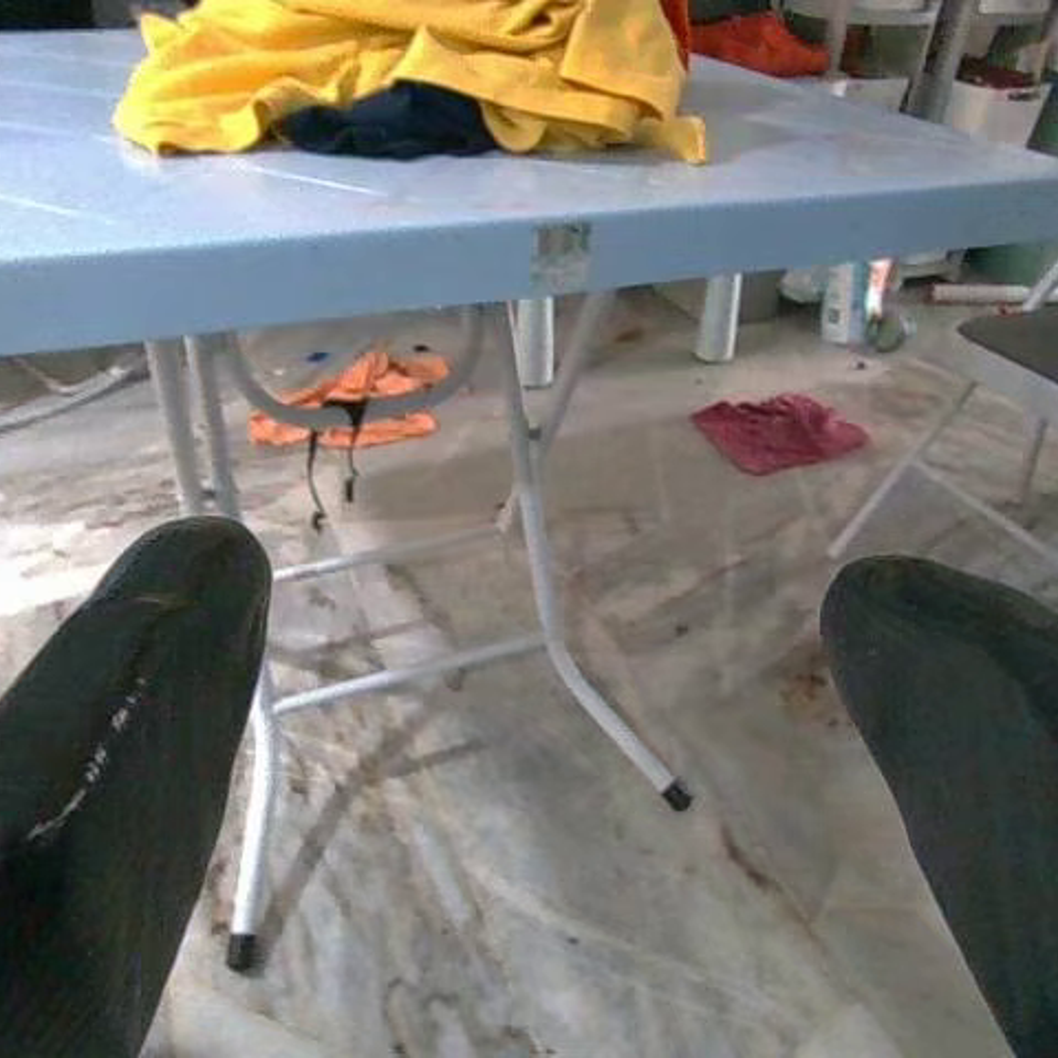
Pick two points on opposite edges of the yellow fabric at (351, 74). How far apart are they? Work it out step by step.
True size: about 32.6 cm
Edges: (138, 70), (682, 81)
Size in the image = sqrt((682 - 138)^2 + (81 - 70)^2) = 544 px
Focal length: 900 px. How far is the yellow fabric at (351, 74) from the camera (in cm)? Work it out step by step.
Depth = focal length * true size / size in the image = 900 * 32.6 / 544 = 53.9 cm
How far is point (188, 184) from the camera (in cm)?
46.0
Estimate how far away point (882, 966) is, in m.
0.905
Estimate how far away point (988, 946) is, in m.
0.076
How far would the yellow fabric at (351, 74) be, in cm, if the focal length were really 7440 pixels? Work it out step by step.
Depth = focal length * true size / size in the image = 7440 * 32.6 / 544 = 445.9 cm
